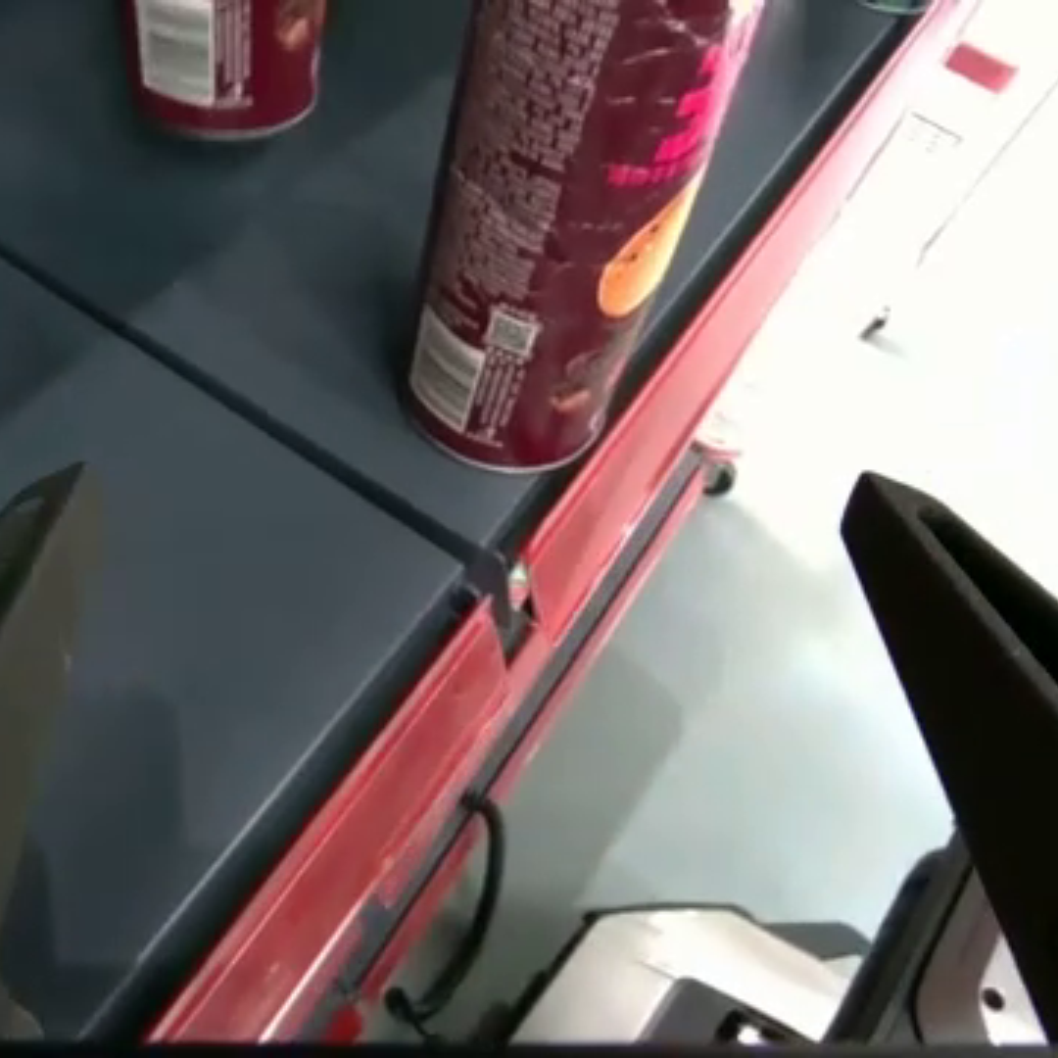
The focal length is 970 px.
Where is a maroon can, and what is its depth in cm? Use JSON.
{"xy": [601, 74], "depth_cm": 19.2}
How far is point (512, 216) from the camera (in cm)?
22.3
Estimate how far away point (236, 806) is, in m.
0.23
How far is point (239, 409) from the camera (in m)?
0.30
